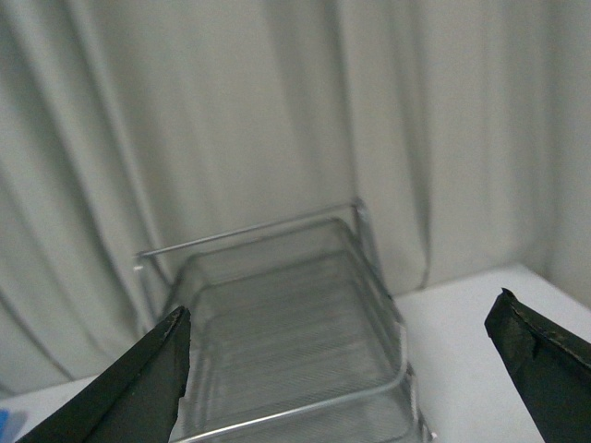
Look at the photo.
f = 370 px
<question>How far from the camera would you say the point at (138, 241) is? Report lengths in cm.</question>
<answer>about 55.2 centimetres</answer>
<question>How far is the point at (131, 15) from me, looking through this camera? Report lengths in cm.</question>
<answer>about 45.3 centimetres</answer>
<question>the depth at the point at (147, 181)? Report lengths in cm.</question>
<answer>about 52.5 centimetres</answer>
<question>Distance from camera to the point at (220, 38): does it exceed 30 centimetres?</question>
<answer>yes</answer>
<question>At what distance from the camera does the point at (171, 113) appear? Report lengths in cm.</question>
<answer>about 50.7 centimetres</answer>
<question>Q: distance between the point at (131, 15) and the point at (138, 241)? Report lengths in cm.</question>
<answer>about 30.4 centimetres</answer>
